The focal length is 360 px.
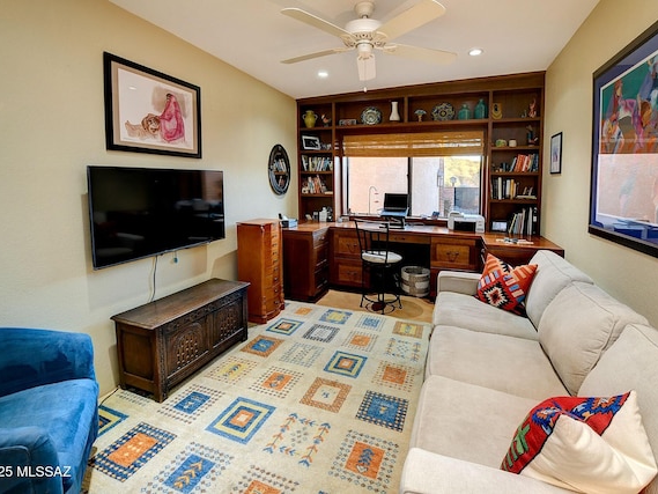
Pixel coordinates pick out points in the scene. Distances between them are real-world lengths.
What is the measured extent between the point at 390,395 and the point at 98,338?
196 cm

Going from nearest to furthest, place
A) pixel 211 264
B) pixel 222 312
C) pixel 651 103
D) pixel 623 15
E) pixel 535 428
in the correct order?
pixel 535 428, pixel 651 103, pixel 623 15, pixel 222 312, pixel 211 264

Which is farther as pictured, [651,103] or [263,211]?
[263,211]

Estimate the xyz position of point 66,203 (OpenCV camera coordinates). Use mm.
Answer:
(-1553, -261, 2204)

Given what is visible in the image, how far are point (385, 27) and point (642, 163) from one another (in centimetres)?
158

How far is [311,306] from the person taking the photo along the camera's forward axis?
13.6 ft

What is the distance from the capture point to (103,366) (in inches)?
97.3

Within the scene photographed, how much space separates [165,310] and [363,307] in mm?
2194

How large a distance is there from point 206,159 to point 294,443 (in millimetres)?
2478

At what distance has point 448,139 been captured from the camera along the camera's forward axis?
14.6 feet

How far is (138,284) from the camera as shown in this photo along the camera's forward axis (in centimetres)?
269

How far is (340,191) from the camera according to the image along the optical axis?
5165 millimetres

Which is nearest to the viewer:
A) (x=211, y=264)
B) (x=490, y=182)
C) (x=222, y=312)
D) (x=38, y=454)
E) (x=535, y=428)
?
(x=535, y=428)

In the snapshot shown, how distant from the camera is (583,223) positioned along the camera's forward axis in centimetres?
258

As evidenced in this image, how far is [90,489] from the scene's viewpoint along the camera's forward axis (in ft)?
5.57

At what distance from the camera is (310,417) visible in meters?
2.20

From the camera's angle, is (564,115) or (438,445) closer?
(438,445)

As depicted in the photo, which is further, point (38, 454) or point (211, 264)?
point (211, 264)

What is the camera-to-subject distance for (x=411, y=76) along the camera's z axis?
3.94 meters

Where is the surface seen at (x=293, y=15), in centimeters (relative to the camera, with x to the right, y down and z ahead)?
(-20, -132, 208)

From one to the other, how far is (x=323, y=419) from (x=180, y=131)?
245 centimetres

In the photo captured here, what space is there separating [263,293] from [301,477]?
6.58 ft

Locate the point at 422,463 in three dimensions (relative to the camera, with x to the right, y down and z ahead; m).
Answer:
(0.27, 0.62, 1.03)
